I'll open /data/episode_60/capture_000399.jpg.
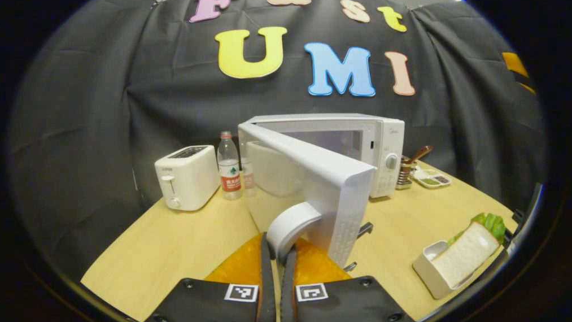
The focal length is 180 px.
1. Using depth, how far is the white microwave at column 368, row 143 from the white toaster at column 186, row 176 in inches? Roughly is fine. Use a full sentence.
The straight-line distance between the white microwave at column 368, row 143 and the white toaster at column 186, row 176 is 20 inches.
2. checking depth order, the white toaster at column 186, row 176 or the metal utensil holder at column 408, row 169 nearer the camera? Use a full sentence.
Of the white toaster at column 186, row 176 and the metal utensil holder at column 408, row 169, the lower depth value goes to the white toaster.
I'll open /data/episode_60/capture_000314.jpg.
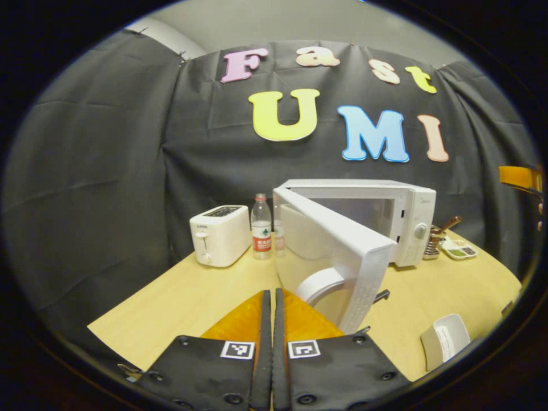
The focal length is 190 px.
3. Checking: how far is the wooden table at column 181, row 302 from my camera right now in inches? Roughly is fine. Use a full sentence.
The wooden table at column 181, row 302 sits 14 inches from the camera.
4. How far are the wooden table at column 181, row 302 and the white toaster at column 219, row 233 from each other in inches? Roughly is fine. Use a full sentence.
The white toaster at column 219, row 233 lies at a distance from the wooden table at column 181, row 302 of about 10 inches.
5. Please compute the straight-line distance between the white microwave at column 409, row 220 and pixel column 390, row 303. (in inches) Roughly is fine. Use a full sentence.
A string stretched from the white microwave at column 409, row 220 to pixel column 390, row 303 would measure 10 inches.
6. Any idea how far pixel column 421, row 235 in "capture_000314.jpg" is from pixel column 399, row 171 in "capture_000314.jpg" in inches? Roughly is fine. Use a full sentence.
Going straight from pixel column 421, row 235 in "capture_000314.jpg" to pixel column 399, row 171 in "capture_000314.jpg" covers 19 inches.
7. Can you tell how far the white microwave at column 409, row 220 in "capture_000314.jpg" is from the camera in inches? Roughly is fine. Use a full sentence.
The distance from the camera to the white microwave at column 409, row 220 in "capture_000314.jpg" is 15 inches.
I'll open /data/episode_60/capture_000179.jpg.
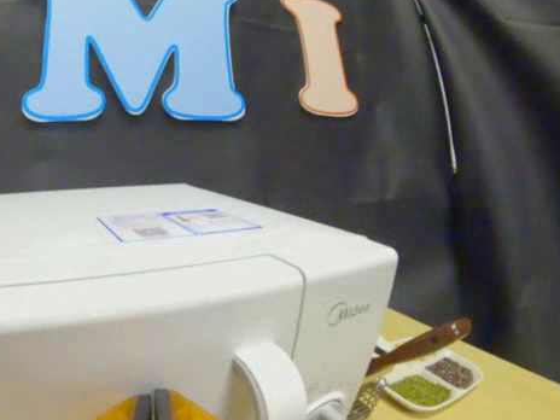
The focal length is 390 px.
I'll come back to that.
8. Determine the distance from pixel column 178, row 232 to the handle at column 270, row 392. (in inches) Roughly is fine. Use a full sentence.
The actual distance between pixel column 178, row 232 and the handle at column 270, row 392 is close to 5 inches.
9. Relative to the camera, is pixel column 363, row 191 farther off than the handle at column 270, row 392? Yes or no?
yes
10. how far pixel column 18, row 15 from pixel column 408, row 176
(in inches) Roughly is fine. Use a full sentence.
Measured in 3D, the distance from pixel column 18, row 15 to pixel column 408, row 176 is 35 inches.
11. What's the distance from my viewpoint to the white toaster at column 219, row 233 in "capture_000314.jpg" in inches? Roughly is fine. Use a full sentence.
The white toaster at column 219, row 233 in "capture_000314.jpg" has a depth from the camera of 20 inches.
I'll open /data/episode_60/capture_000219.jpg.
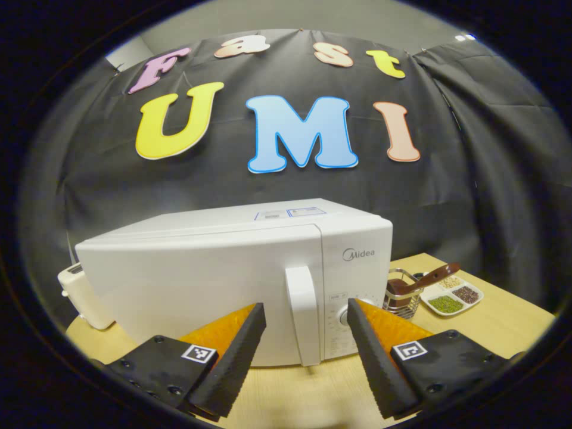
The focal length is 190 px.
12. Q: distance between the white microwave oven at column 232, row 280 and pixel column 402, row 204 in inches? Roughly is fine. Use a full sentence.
The real-world distance between the white microwave oven at column 232, row 280 and pixel column 402, row 204 is approximately 25 inches.
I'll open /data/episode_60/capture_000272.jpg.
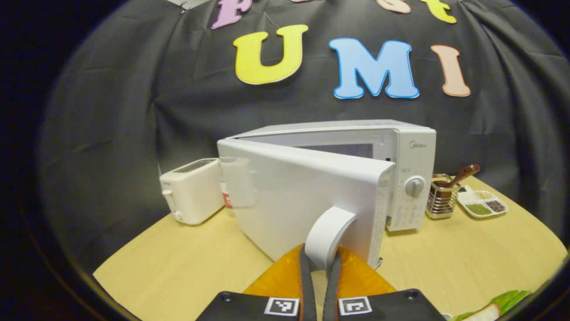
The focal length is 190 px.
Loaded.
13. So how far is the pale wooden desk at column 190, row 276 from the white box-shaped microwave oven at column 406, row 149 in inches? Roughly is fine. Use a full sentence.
The segment joining the pale wooden desk at column 190, row 276 and the white box-shaped microwave oven at column 406, row 149 has a length of 21 inches.
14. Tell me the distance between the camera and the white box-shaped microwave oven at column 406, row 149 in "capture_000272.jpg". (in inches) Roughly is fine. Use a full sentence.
The image puts the white box-shaped microwave oven at column 406, row 149 in "capture_000272.jpg" at a depth of 11 inches.
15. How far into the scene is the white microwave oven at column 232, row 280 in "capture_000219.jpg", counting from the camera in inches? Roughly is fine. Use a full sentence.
The white microwave oven at column 232, row 280 in "capture_000219.jpg" has a depth from the camera of 6 inches.
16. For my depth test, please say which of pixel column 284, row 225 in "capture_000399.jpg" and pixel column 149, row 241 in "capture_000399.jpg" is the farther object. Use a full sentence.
For pixel column 284, row 225 in "capture_000399.jpg" versus pixel column 149, row 241 in "capture_000399.jpg", the deeper object is pixel column 149, row 241 in "capture_000399.jpg".
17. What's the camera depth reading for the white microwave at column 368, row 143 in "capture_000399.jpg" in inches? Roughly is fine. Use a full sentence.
The camera depth at the white microwave at column 368, row 143 in "capture_000399.jpg" is 18 inches.
